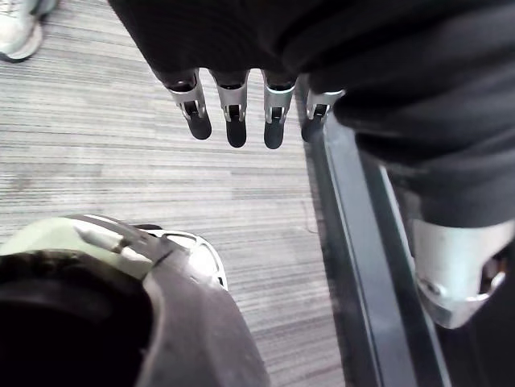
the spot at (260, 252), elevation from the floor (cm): 0.0
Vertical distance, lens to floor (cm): 61.1
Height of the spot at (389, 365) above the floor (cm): 14.4
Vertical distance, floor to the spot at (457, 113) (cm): 58.2
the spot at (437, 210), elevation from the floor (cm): 55.9
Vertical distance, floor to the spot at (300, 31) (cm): 57.1
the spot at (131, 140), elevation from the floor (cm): 0.0
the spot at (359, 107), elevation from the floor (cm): 56.3
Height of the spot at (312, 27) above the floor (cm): 57.4
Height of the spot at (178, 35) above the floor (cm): 55.1
